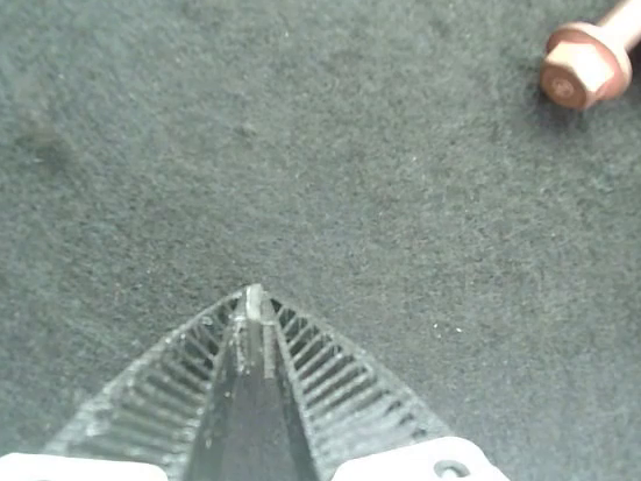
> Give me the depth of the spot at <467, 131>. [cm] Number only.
13.3
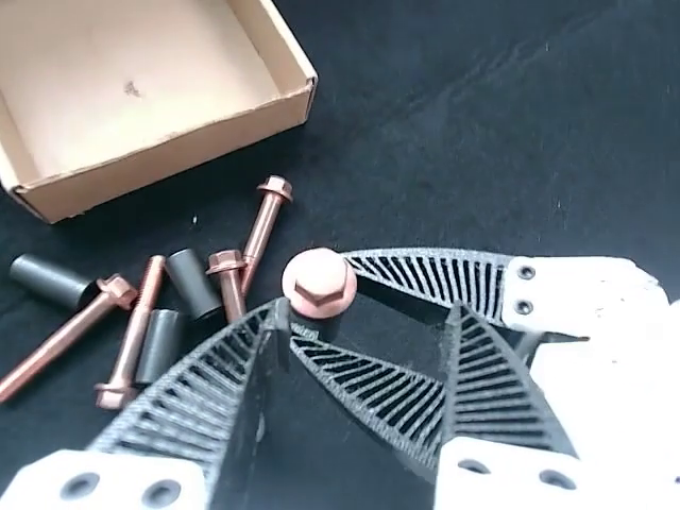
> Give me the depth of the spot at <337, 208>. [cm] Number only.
28.6
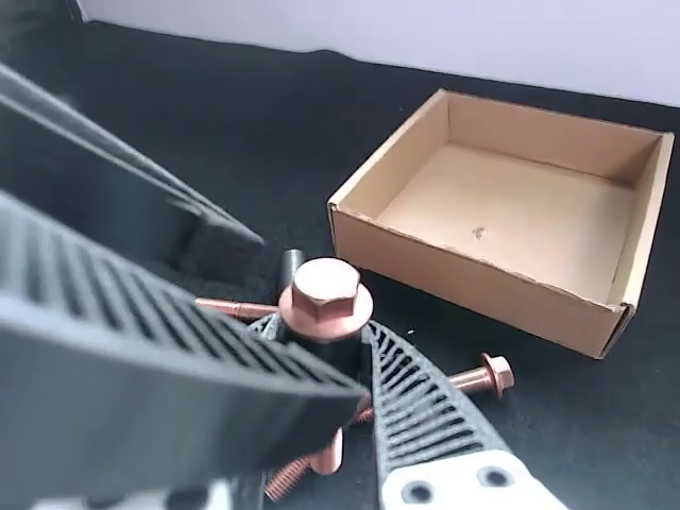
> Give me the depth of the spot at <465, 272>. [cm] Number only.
24.7
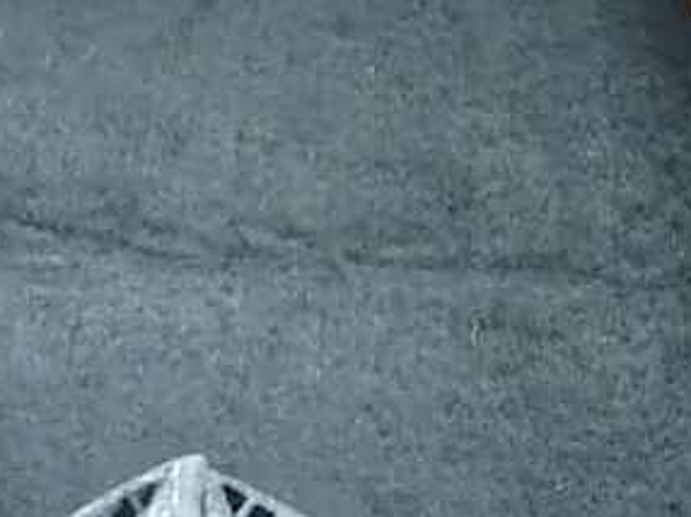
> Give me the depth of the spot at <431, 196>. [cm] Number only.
21.8
